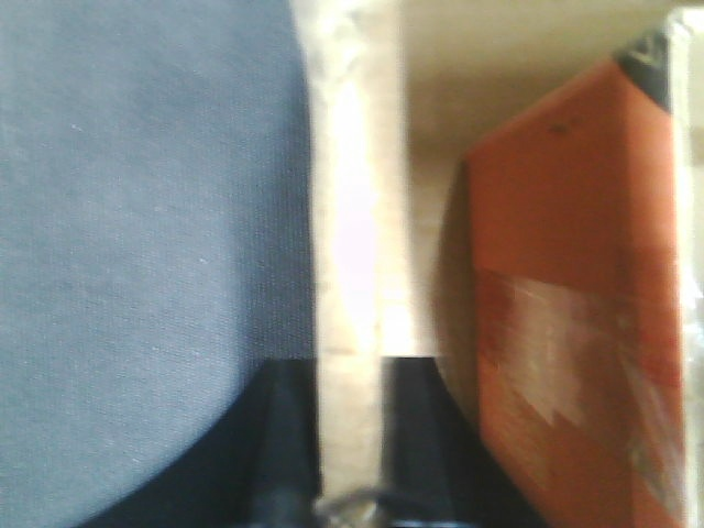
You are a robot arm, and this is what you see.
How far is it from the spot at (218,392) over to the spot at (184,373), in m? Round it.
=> Approximately 0.02 m
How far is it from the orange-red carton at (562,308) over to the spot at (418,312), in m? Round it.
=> Approximately 0.10 m
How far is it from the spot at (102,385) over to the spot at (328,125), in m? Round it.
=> Approximately 0.21 m
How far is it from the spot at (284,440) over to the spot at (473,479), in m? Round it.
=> Approximately 0.03 m
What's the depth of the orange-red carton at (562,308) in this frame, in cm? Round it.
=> Approximately 14 cm
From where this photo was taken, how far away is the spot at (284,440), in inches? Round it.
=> Approximately 3 in
